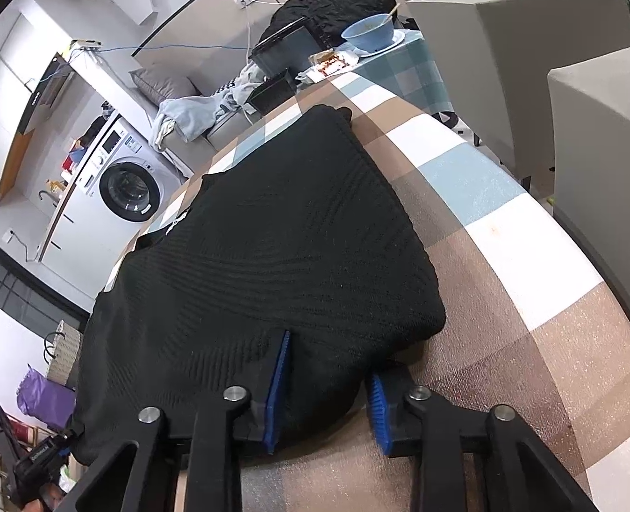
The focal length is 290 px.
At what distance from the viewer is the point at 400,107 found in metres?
0.260

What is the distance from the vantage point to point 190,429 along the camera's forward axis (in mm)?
64

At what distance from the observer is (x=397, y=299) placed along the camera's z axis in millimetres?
113

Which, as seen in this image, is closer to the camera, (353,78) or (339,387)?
(339,387)

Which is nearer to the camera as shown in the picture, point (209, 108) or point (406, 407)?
point (406, 407)

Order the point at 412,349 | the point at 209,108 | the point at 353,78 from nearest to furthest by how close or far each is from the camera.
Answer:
the point at 412,349 < the point at 353,78 < the point at 209,108

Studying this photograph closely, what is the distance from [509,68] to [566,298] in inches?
17.88

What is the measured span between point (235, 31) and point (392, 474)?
2.665 meters

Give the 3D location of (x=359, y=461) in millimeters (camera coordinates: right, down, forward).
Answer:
(20, 94, 105)

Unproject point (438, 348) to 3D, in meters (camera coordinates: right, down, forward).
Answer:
(0.057, 0.042, 0.118)

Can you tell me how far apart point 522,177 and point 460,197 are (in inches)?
20.29

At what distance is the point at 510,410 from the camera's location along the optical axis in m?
0.058

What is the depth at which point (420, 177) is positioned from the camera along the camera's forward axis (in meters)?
0.187

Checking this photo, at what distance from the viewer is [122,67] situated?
4.579 feet

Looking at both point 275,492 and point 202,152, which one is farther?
point 202,152

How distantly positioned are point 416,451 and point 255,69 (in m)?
1.657

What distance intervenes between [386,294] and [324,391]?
4.8 cm

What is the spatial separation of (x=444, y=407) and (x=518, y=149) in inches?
23.14

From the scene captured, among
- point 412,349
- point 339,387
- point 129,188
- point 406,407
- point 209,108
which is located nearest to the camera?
point 406,407

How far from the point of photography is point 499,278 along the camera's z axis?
117mm

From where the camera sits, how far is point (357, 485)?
0.321 feet

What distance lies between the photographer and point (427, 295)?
0.361 ft

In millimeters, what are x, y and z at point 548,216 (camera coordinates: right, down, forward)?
(126, -23, 115)
